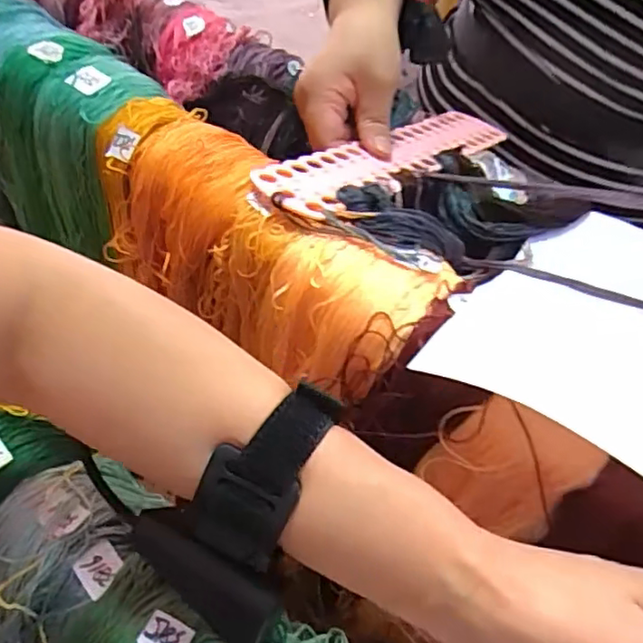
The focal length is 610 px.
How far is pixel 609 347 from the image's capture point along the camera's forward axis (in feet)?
1.166

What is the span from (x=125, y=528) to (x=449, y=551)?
0.607 ft

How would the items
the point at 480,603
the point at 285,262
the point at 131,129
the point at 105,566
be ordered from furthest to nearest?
the point at 131,129, the point at 285,262, the point at 105,566, the point at 480,603

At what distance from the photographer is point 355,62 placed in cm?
42.9

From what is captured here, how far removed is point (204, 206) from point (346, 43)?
6.64 inches

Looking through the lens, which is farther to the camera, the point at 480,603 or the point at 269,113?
the point at 269,113

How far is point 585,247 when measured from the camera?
441mm

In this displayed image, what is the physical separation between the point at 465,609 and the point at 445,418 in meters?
0.101

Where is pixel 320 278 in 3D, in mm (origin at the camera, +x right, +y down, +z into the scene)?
(-1, -24, 331)

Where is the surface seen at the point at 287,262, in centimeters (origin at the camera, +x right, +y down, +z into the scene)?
(-1.9, -3.4, 34.2)

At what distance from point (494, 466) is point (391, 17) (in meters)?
0.330

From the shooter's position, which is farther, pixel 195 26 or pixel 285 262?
pixel 195 26

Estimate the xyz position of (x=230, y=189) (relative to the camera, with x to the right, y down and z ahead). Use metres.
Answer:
(-0.055, -0.080, 0.363)

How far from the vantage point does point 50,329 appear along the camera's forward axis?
22.3 centimetres

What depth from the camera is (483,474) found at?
291mm

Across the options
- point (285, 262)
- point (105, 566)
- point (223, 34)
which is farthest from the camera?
point (223, 34)

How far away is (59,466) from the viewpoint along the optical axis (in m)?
0.334

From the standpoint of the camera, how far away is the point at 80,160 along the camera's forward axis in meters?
0.422

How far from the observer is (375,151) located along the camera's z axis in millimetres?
438

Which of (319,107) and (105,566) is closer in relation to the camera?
(105,566)

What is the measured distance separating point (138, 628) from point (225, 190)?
9.38 inches

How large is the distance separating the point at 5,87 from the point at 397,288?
13.28 inches

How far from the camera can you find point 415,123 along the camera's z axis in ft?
1.643
